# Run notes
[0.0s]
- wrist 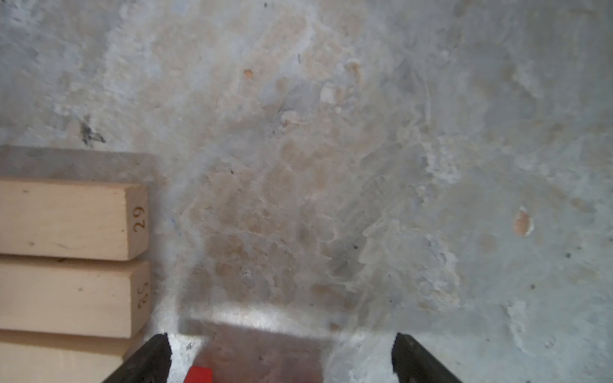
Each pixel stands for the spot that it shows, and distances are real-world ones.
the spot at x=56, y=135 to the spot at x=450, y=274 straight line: 0.166 m
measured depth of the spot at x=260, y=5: 0.089 m
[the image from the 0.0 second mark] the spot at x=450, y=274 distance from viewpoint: 0.108 m
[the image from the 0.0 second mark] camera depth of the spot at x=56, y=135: 0.085 m
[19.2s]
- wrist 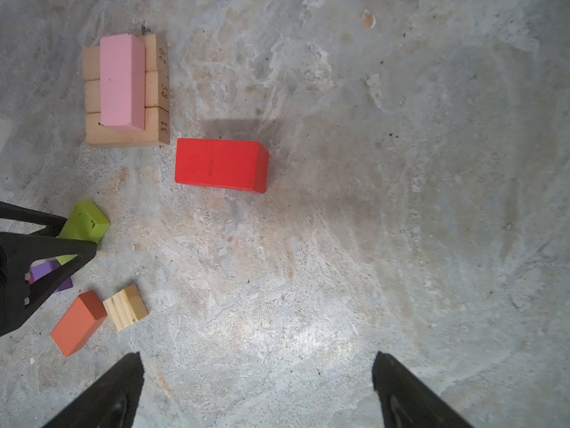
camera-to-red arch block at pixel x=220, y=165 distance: 0.160 m
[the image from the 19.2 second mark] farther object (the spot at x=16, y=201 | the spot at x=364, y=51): the spot at x=16, y=201
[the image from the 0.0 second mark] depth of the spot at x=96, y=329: 0.081 m
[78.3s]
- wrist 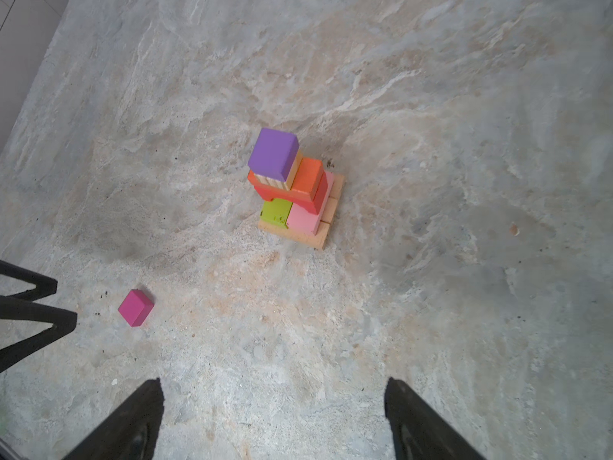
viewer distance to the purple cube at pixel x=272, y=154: 0.195 m
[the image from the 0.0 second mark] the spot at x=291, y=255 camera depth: 0.099 m
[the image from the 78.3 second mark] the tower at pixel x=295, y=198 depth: 0.230 m
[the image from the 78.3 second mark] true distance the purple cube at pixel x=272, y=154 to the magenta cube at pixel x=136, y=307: 0.236 m
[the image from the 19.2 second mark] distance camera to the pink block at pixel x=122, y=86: 0.172 m
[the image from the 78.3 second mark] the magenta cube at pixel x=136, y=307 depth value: 0.276 m
